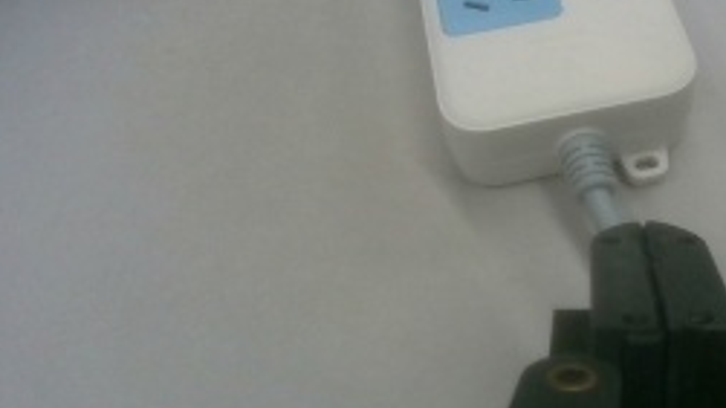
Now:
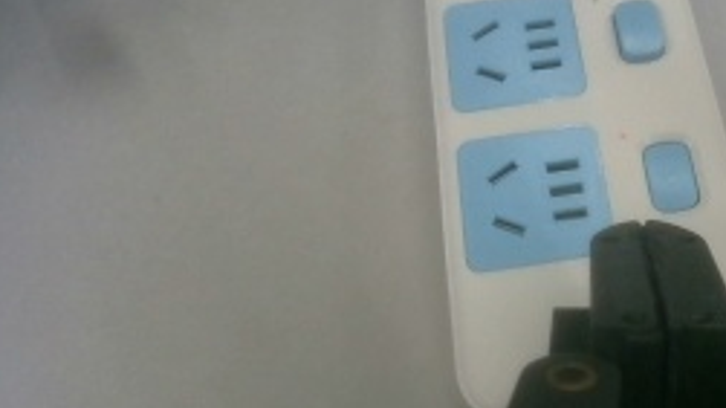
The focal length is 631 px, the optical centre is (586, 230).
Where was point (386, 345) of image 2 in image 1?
[377, 138]
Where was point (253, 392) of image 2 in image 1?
[262, 180]
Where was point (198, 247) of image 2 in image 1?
[209, 82]
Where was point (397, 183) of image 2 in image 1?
[381, 26]
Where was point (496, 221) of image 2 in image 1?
[465, 3]
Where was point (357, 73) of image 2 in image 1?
out of view
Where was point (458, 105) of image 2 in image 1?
out of view
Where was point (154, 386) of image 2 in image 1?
[175, 182]
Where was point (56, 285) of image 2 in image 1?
[84, 117]
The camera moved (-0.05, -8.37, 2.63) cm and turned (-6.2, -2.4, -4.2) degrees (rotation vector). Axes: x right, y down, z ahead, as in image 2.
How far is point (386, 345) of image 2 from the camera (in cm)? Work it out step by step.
Same point in image 1: (377, 138)
Lens distortion: small
Corrected for the turn = (377, 138) rotated by (6.2, 2.4, 4.2) degrees = (411, 54)
Disparity in y = 54 - 345 = -291 px
Pixels from centre = 54 - 230 = -176 px
Depth = (focal length · move down - pixels from centre · move ahead) / disparity = (631 · (-8.37) - (-176) · 2.63) / (-291) = (-5281.47 - (-462.88)) / (-291) = -4818.59 / (-291) = 16.6 cm
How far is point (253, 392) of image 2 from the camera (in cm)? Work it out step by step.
Same point in image 1: (262, 180)
Lens distortion: small
Corrected for the turn = (262, 180) rotated by (6.2, 2.4, 4.2) degrees = (297, 89)
Disparity in y = 89 - 392 = -303 px
Pixels from centre = 89 - 230 = -141 px
Depth = (focal length · move down - pixels from centre · move ahead) / disparity = (631 · (-8.37) - (-141) · 2.63) / (-303) = (-5281.47 - (-370.83)) / (-303) = -4910.64 / (-303) = 16.2 cm
